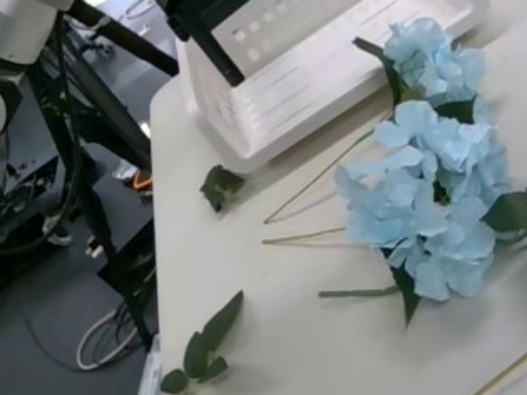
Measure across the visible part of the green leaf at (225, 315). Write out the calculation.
Actual size ≈ 6.5 cm
Edges: (206, 346), (240, 292)
Size in pixels = √((240 - 206)² + (346 - 292)²) = 64 px
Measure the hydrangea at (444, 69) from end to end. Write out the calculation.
Actual size ≈ 10.2 cm
Edges: (392, 34), (477, 91)
Size in pixels = √((477 - 392)² + (91 - 34)²) = 102 px
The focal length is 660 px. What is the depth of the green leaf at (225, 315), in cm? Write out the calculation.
Depth = focal length · actual size / size in pixels = 660 · 6.5 / 64 = 67.0 cm
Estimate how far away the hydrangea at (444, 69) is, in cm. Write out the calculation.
Depth = focal length · actual size / size in pixels = 660 · 10.2 / 102 = 66.0 cm
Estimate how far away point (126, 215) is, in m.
2.354
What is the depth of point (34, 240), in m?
2.668
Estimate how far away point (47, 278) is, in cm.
254.0
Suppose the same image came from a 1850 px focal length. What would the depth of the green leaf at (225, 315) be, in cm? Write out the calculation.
Depth = focal length · actual size / size in pixels = 1850 · 6.5 / 64 = 187.9 cm
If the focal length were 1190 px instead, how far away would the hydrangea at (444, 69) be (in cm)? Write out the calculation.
Depth = focal length · actual size / size in pixels = 1190 · 10.2 / 102 = 119.0 cm
